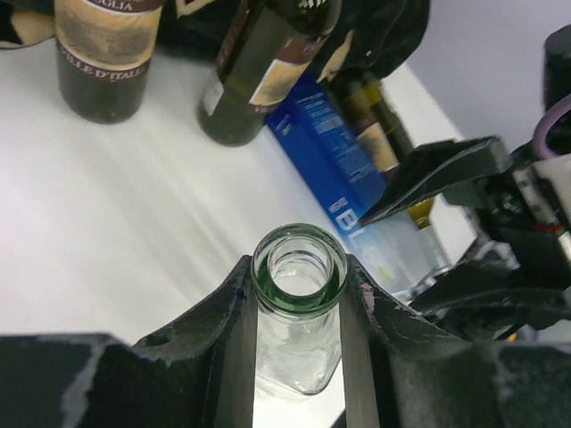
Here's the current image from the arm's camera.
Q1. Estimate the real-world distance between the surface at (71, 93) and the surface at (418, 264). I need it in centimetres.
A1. I get 39 centimetres.

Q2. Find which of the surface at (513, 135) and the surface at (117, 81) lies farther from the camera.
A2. The surface at (513, 135) is the farther one.

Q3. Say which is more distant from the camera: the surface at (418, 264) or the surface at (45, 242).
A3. The surface at (418, 264), it's more distant.

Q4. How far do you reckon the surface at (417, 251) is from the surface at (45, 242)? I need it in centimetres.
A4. Straight line: 37 centimetres.

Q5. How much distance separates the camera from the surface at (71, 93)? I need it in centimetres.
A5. The camera is 35 centimetres from the surface at (71, 93).

